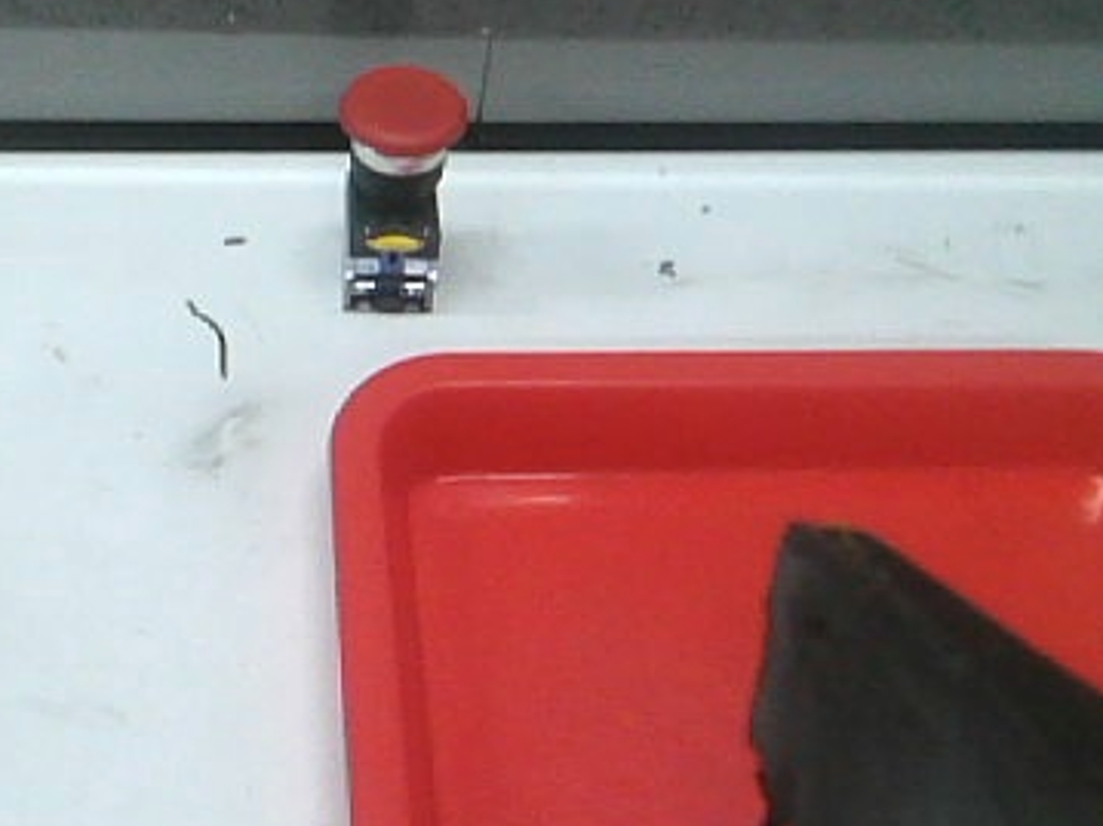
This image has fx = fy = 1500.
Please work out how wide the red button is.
4 cm

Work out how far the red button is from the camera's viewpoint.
45 cm

